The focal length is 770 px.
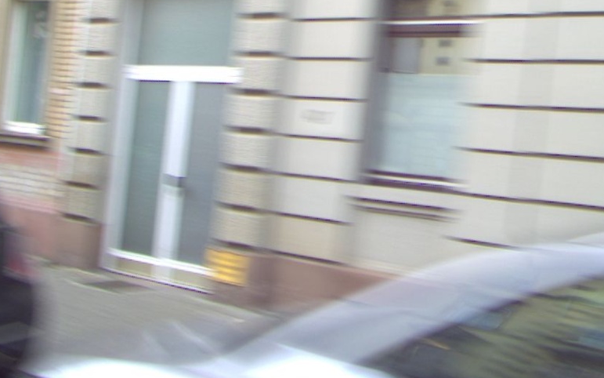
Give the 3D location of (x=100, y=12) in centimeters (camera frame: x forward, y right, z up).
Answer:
(935, -229, 196)

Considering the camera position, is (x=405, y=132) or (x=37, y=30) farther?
(x=37, y=30)

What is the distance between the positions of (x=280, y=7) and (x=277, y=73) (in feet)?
2.06

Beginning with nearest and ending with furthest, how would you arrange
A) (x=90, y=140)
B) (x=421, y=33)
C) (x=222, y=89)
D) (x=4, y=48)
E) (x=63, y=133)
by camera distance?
(x=421, y=33), (x=222, y=89), (x=90, y=140), (x=63, y=133), (x=4, y=48)

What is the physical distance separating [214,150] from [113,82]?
1654mm

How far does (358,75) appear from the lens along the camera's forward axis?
726 centimetres

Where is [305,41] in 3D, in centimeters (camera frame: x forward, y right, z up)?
(767, 6, 139)

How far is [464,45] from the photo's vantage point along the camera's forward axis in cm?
737

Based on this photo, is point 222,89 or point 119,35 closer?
point 222,89

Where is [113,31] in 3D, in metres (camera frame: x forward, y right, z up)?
(9.26, -2.12, 1.74)

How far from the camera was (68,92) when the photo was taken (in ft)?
32.6

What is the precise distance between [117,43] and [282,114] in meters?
2.60

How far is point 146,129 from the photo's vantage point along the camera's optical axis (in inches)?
365

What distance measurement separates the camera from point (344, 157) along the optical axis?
288 inches

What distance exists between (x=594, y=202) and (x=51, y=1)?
7.64 meters

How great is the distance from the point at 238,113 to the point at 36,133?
3.92 metres

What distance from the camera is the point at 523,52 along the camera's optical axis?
6266 millimetres

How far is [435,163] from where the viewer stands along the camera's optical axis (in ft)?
23.2

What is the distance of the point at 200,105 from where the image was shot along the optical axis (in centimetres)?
865

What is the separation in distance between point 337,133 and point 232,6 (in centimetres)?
205

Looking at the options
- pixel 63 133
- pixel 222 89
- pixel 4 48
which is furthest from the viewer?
pixel 4 48

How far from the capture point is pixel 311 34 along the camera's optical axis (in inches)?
300

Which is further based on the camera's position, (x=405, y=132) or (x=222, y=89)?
(x=222, y=89)
